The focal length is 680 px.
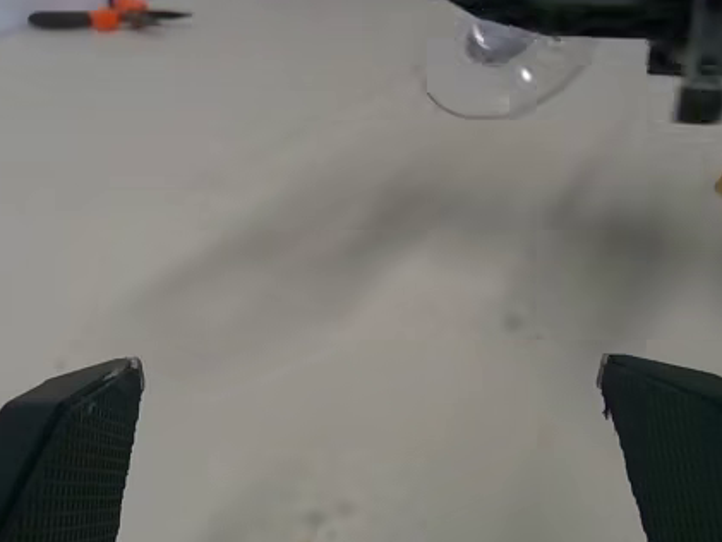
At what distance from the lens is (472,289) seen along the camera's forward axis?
25.9 centimetres

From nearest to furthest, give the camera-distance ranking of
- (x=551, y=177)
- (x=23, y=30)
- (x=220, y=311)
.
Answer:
(x=220, y=311), (x=551, y=177), (x=23, y=30)

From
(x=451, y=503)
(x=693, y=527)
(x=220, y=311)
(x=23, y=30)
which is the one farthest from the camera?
(x=23, y=30)

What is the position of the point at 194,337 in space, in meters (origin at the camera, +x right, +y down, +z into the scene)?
(-0.058, 0.023, 0.232)

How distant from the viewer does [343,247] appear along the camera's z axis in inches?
11.38

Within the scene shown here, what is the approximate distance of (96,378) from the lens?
85 mm

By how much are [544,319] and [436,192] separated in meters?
0.11

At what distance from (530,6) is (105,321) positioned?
177mm

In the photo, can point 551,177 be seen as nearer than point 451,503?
No

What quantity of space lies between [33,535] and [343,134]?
0.35m

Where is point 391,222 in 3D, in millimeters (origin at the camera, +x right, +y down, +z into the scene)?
(13, -22, 306)

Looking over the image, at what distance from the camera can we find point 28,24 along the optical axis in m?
0.61

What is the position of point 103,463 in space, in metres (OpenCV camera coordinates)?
(-0.033, 0.025, 0.083)

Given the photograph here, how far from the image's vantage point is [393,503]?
6.97 inches

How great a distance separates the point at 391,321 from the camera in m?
0.24

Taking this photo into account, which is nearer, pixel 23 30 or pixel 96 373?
pixel 96 373

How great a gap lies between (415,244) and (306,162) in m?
0.10

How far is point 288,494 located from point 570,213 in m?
0.20

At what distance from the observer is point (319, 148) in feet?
1.23

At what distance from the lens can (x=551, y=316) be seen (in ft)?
0.81

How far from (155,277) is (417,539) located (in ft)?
0.50

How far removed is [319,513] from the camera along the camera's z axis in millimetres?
174

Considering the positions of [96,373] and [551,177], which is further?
[551,177]
